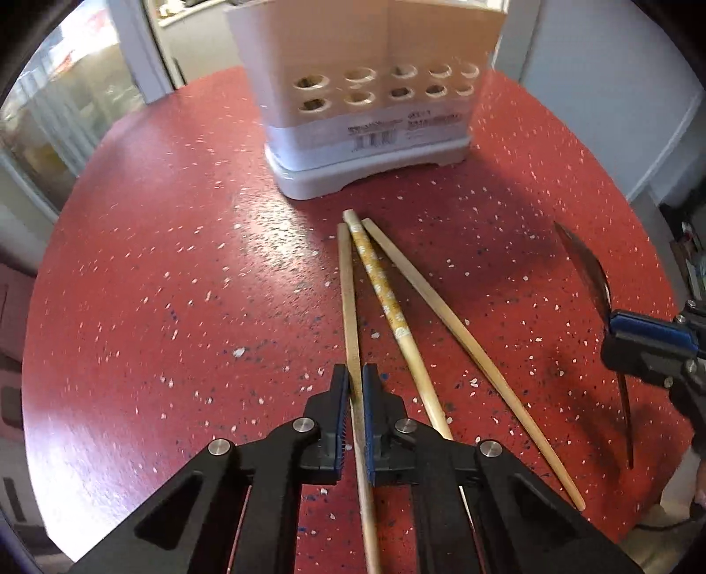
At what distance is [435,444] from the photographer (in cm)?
6.8

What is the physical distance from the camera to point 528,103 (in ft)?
0.780

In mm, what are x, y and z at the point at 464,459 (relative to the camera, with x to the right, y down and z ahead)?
(32, 46, 65)

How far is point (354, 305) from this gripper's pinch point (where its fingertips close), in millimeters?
33

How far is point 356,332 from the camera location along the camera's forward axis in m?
0.129

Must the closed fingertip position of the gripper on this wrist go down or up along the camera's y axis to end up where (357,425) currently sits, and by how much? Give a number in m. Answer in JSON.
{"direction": "down", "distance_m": 0.020}

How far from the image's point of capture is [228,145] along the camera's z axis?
0.201 meters

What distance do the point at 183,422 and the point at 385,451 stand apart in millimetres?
113

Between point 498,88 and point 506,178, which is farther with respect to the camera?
point 498,88

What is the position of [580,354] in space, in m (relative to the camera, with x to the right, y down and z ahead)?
(0.135, 0.032, 0.121)

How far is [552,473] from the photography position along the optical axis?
9.7 cm

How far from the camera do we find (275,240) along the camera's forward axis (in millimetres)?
155

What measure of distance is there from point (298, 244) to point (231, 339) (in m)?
0.065

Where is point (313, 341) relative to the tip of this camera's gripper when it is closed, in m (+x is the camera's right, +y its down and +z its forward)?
(-0.021, -0.015, 0.000)

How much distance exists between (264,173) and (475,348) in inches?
7.14

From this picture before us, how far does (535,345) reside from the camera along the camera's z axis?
0.125 m

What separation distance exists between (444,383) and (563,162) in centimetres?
25.3

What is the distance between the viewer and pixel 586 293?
135 mm

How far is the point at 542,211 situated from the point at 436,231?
0.317 feet

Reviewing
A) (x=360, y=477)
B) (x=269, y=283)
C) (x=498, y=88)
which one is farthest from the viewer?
(x=498, y=88)

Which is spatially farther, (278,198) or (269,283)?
(278,198)

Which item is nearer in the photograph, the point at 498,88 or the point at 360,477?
the point at 360,477

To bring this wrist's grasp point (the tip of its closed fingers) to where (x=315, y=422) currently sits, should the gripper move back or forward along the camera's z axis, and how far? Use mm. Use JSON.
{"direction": "back", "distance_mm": 51}

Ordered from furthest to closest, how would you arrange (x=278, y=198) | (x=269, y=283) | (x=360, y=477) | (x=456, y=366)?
1. (x=278, y=198)
2. (x=269, y=283)
3. (x=456, y=366)
4. (x=360, y=477)

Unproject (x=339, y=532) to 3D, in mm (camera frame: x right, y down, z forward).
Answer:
(-8, 109, 94)

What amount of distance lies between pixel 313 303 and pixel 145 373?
0.116 meters

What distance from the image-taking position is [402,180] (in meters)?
0.170
